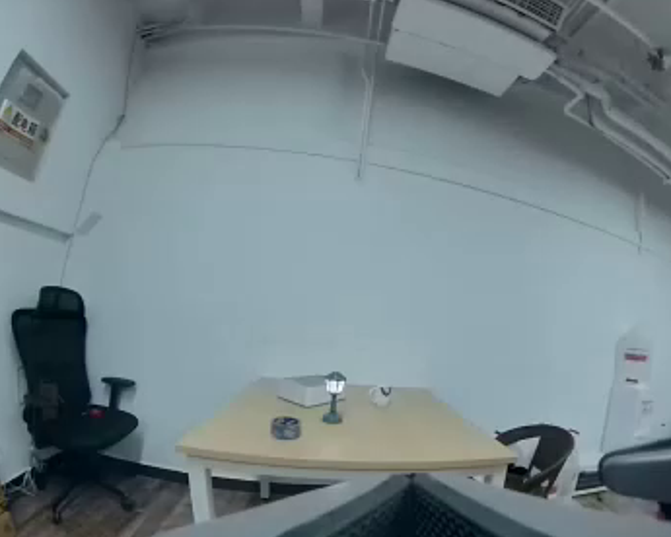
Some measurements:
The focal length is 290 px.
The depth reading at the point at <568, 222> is 5.9 ft.
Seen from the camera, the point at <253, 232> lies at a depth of 5.9 ft.
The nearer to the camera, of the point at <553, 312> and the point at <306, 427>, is the point at <306, 427>.
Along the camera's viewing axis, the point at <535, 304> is 5.5 ft out.
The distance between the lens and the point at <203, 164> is 6.1 ft.
